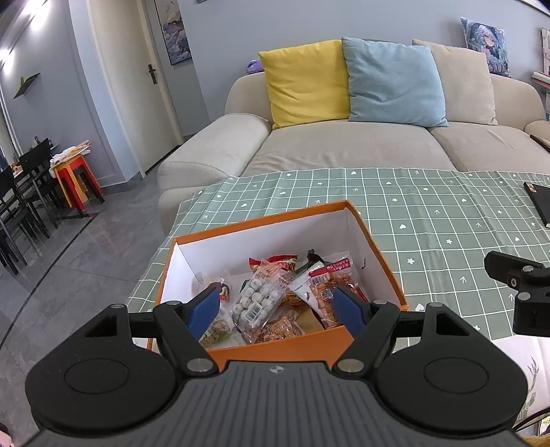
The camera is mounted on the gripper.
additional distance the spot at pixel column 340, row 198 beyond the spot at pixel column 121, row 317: 52.6 centimeters
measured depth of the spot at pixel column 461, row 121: 87.2 centimeters
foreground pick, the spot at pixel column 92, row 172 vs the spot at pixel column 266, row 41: The spot at pixel column 266, row 41
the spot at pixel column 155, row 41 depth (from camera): 200.6 centimeters
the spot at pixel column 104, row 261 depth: 130.9 centimeters
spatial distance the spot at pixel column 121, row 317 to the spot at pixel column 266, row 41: 154.3 centimeters
